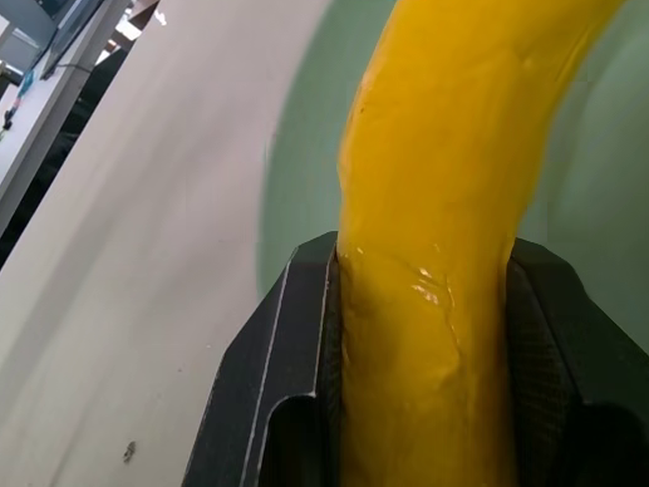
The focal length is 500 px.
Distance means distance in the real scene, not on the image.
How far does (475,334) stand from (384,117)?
3.3 centimetres

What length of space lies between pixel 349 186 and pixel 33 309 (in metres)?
0.418

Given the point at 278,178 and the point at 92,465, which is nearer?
the point at 278,178

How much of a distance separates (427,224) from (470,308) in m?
0.013

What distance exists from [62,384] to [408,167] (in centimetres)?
30.1

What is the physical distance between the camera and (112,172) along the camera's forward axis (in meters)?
0.412

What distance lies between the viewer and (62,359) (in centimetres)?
31.7

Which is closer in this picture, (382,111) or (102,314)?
(382,111)

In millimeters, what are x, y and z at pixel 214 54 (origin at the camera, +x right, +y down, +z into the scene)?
(-78, -134, 348)

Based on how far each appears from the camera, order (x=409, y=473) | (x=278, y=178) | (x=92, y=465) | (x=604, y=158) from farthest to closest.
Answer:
(x=92, y=465) → (x=278, y=178) → (x=604, y=158) → (x=409, y=473)

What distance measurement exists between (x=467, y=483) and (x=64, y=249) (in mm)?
427

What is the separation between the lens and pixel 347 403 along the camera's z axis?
6.6 centimetres

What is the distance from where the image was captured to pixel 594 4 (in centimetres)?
6.8

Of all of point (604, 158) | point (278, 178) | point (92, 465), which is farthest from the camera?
point (92, 465)

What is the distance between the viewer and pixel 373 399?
65mm

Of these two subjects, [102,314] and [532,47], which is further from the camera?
[102,314]

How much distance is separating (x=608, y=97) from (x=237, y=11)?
0.995 feet

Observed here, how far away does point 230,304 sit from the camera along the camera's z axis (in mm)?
201

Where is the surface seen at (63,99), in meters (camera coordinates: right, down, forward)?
(-0.537, -0.296, 1.016)

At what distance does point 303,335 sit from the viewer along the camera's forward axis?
6.1 cm

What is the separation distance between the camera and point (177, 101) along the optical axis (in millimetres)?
367

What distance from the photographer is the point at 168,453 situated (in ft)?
0.640

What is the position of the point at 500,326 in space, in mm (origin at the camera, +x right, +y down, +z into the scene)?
(24, 11, 68)
